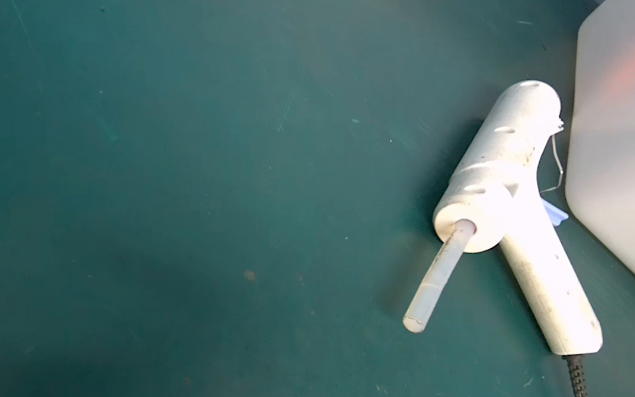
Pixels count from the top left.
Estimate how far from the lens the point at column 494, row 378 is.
~0.239m
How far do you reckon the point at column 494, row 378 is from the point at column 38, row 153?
~0.258m
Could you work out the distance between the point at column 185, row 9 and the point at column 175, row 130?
~0.065m
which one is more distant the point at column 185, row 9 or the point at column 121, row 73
The point at column 185, row 9
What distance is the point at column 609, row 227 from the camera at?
~0.336m
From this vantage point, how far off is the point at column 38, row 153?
~0.144m
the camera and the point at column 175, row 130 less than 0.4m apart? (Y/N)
Y
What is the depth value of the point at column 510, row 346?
~0.256m
